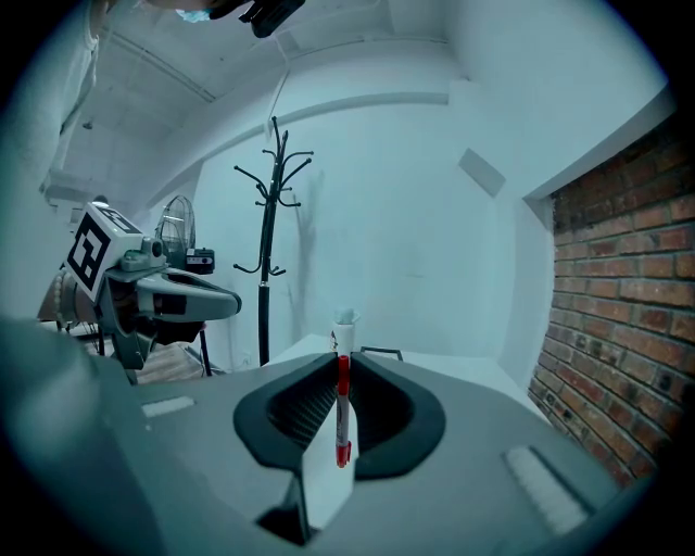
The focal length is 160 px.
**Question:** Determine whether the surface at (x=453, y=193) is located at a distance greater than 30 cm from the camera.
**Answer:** Yes.

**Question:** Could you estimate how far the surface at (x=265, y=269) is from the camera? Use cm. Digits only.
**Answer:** 67.0

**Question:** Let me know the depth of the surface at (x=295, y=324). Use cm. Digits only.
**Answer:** 86.0

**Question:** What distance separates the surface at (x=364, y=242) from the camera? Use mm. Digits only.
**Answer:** 752

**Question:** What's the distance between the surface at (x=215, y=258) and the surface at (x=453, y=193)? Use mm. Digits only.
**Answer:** 1587

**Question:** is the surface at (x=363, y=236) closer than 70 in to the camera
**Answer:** Yes.

